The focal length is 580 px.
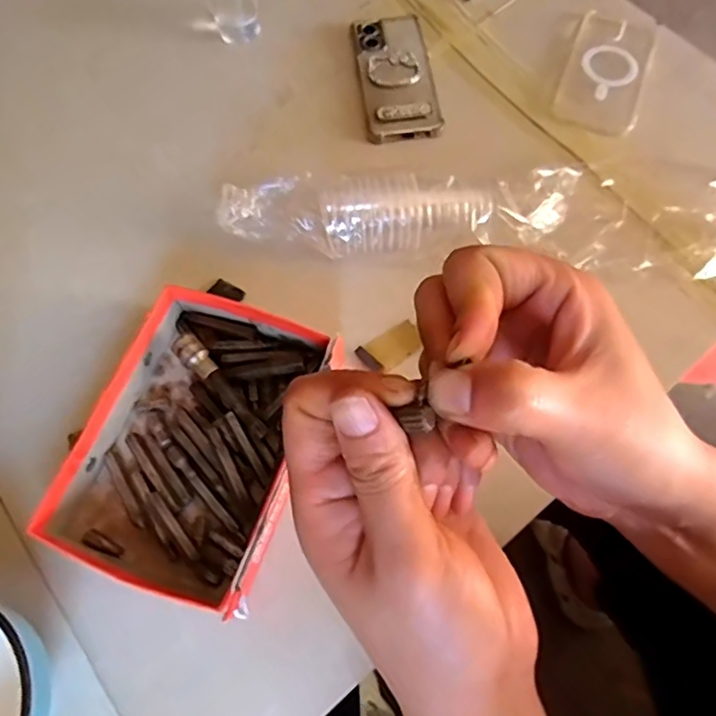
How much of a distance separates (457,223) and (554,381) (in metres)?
0.33

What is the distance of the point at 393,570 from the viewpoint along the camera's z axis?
178 mm

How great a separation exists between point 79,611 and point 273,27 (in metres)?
0.59

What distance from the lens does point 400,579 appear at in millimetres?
178

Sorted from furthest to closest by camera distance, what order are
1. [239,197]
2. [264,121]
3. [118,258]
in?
[264,121]
[118,258]
[239,197]

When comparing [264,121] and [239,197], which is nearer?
[239,197]

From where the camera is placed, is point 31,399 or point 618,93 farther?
point 618,93

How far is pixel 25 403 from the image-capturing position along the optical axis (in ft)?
1.62

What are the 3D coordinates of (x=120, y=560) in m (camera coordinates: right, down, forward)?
(-0.173, 0.147, 0.433)

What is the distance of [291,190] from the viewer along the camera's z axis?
50.1 cm

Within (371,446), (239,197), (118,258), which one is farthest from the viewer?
(118,258)

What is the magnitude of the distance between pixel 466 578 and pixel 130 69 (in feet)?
2.14

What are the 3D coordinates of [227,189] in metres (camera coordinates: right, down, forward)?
(-0.105, -0.136, 0.471)

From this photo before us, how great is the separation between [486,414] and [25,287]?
498 millimetres

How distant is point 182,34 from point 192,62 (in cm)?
4.1

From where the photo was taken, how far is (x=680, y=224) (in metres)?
0.53

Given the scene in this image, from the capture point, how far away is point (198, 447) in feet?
1.50

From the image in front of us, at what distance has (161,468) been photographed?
0.45 metres

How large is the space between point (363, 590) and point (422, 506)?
3.2 centimetres

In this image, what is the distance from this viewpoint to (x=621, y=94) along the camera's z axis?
575mm

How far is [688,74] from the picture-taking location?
61.0 centimetres

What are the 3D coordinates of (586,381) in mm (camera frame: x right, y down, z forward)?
(74, 7, 188)

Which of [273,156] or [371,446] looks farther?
[273,156]
